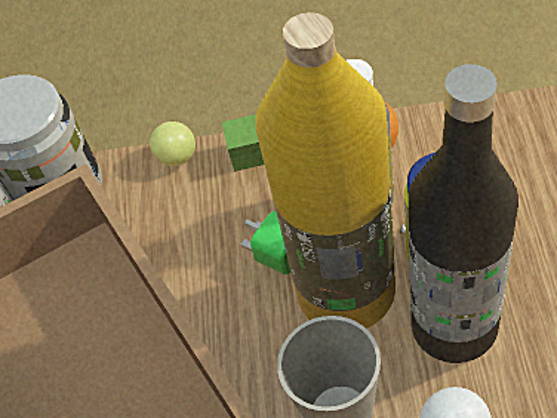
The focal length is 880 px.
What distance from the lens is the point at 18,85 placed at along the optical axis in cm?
80.3

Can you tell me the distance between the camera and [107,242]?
838mm

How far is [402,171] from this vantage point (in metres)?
0.842

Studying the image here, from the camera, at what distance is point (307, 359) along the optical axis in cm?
67.5

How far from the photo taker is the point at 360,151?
56.4 cm

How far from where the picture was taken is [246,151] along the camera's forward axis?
0.849 meters

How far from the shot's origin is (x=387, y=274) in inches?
28.00
